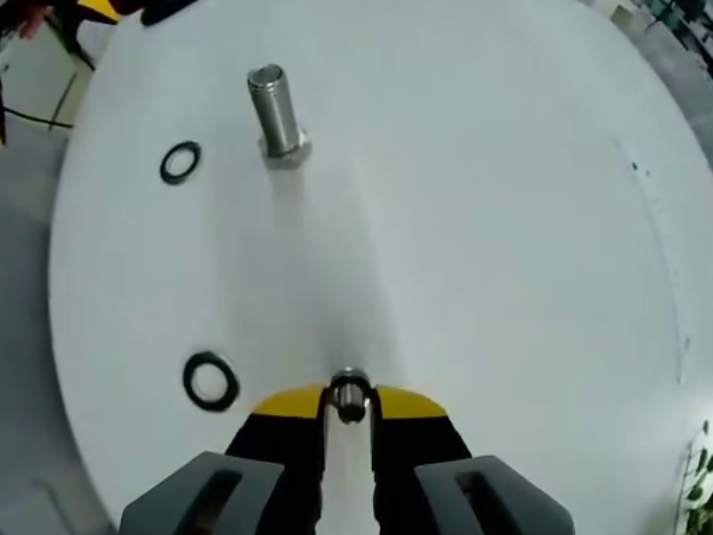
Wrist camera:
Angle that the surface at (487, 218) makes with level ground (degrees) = 0°
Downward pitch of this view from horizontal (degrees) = 77°
